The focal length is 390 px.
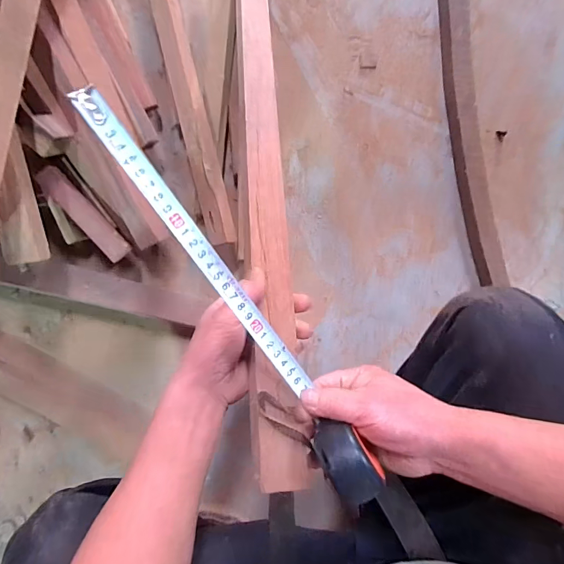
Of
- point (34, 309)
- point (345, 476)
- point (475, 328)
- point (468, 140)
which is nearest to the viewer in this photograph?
point (345, 476)

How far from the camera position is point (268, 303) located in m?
0.371

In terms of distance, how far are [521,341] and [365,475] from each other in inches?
6.83

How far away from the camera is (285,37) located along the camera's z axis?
67.0 centimetres

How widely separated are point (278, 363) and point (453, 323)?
0.576 ft

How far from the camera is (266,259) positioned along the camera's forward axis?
390 mm

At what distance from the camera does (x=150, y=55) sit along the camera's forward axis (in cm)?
64.0

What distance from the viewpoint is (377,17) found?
27.46 inches

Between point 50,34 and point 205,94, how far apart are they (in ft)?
0.692

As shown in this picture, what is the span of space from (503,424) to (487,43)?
2.425ft

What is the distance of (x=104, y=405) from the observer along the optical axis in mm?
642

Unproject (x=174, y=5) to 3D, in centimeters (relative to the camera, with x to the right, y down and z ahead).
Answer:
(-16.0, -41.1, 58.1)

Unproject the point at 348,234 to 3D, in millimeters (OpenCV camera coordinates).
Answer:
(117, -83, 686)

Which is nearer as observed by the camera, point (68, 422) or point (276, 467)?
point (276, 467)

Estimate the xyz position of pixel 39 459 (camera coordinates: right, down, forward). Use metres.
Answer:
(-0.384, 0.281, 0.618)

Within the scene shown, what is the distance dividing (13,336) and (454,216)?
776mm

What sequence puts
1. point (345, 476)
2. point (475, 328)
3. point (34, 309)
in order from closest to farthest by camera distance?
1. point (345, 476)
2. point (475, 328)
3. point (34, 309)

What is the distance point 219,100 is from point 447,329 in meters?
0.476

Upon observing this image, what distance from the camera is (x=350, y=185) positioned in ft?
2.245

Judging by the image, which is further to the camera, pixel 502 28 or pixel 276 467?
pixel 502 28

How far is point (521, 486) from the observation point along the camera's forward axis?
0.284 metres

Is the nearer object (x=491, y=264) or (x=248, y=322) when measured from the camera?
(x=248, y=322)

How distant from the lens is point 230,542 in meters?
0.402
